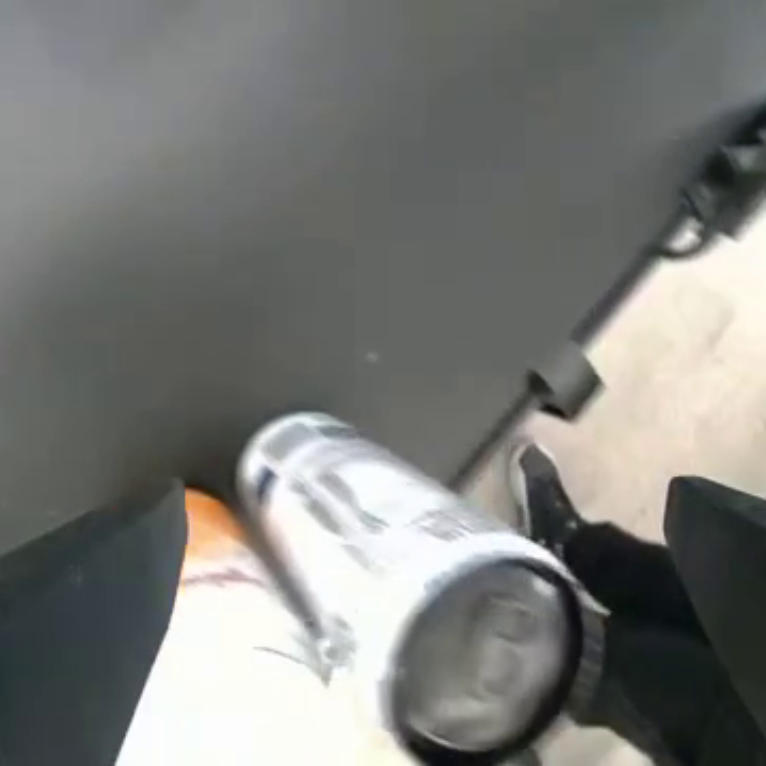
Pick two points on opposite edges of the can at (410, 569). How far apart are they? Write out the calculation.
Physical span ≈ 5.1 cm
Edges: (343, 673), (456, 498)
Span in pixels = √((456 - 343)² + (673 - 498)²) = 208 px
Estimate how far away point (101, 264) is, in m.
0.25
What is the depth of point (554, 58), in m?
0.30
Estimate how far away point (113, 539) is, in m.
0.09
